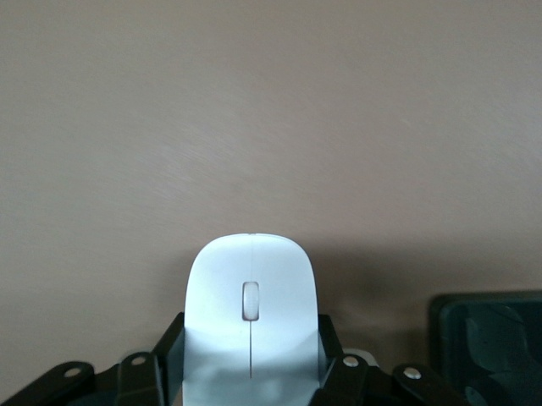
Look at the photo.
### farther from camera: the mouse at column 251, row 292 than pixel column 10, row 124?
no

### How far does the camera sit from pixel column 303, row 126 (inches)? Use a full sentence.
The range from the camera to pixel column 303, row 126 is 6.7 in.

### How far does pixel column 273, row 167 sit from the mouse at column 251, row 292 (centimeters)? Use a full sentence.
Measured point to point, the mouse at column 251, row 292 and pixel column 273, row 167 are 6.5 cm apart.

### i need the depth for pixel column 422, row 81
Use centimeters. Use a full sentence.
Pixel column 422, row 81 is at a depth of 17.1 cm.

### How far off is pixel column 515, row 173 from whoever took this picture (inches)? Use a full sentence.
The range from the camera to pixel column 515, row 173 is 6.7 in.

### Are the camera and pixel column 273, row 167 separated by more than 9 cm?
yes

